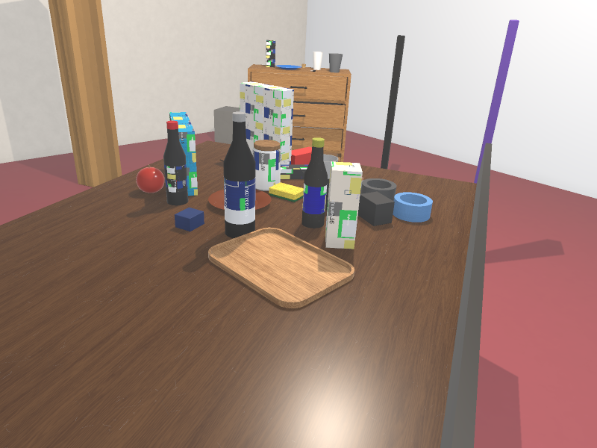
Operator: how far between point <495, 413> and the bottle at <239, 182>
Answer in a sentence.
Robot: Going straight from point <495, 413> to the bottle at <239, 182> covers 1.18 metres.
Operator: how far between the box at <268, 115> and point <295, 334>
Answer in a sentence.
Robot: Going straight from the box at <268, 115> to point <295, 334> covers 0.94 metres.
Operator: how far between point <222, 145> and point <535, 320>
Answer in a sentence.
Robot: Going straight from point <222, 145> to point <535, 320> covers 1.56 metres.
